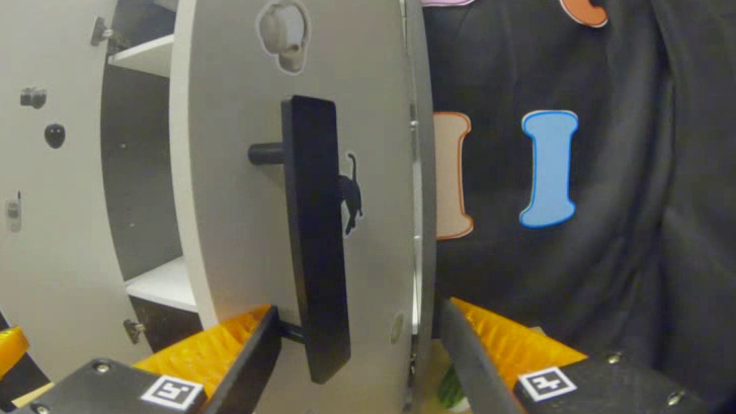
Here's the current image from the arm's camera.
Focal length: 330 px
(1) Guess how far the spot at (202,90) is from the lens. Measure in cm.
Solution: That's 10.8 centimeters.
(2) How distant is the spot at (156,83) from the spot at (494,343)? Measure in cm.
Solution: I'd say 68.4 centimeters.
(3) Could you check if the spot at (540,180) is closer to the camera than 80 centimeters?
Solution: yes
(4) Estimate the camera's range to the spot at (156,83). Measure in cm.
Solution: It's about 49.0 centimeters away.
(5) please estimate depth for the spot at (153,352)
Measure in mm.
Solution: Approximately 459 millimeters.
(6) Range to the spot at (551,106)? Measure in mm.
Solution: Around 577 millimeters.
